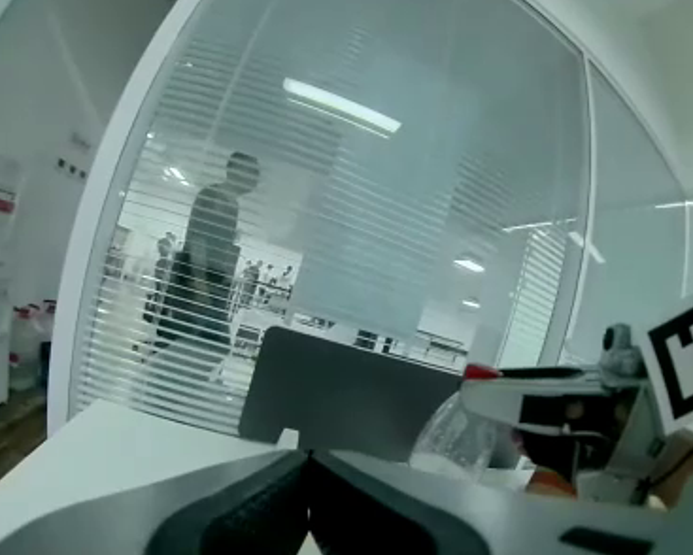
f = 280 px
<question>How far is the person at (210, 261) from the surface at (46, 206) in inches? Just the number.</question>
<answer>75.7</answer>
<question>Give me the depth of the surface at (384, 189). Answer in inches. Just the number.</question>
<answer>25.4</answer>
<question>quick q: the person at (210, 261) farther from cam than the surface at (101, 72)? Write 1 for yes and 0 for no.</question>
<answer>0</answer>
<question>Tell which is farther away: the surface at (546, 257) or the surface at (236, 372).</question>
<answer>surface at (546, 257)</answer>
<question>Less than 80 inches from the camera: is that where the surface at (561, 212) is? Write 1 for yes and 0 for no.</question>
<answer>1</answer>
